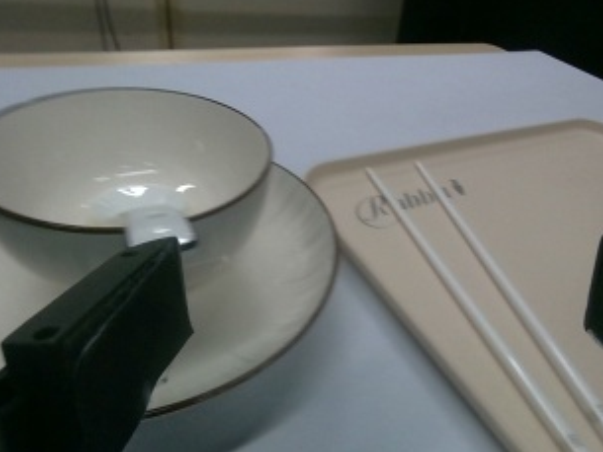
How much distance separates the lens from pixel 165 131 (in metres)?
0.23

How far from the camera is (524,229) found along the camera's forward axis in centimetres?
28.6

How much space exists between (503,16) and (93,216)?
1.26 metres

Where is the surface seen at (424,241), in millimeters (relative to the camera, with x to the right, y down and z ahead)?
(77, 10, 264)

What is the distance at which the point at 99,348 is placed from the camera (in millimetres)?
67

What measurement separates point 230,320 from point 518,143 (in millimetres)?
327

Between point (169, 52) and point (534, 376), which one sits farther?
point (169, 52)

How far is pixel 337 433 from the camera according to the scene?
0.17 metres

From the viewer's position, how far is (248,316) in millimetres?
205

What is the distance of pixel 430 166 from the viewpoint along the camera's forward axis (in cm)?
33.7

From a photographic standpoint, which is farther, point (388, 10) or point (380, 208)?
point (388, 10)

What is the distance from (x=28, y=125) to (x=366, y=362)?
0.608ft

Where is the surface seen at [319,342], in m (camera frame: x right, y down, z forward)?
(0.009, 0.056, 0.205)

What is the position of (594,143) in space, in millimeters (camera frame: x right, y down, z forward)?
(303, -86, 416)

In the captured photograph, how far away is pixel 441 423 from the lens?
0.18 meters

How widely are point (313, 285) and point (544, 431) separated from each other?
121 millimetres

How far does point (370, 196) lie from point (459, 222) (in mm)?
64

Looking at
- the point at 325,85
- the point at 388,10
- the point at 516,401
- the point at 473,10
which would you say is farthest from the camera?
the point at 388,10

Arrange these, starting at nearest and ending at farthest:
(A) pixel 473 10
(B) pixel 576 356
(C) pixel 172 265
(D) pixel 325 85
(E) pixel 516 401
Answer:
(C) pixel 172 265 → (E) pixel 516 401 → (B) pixel 576 356 → (D) pixel 325 85 → (A) pixel 473 10

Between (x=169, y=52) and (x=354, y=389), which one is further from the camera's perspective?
(x=169, y=52)

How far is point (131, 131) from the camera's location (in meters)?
0.23

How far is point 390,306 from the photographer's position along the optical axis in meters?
0.23

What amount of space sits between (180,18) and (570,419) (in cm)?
164.2
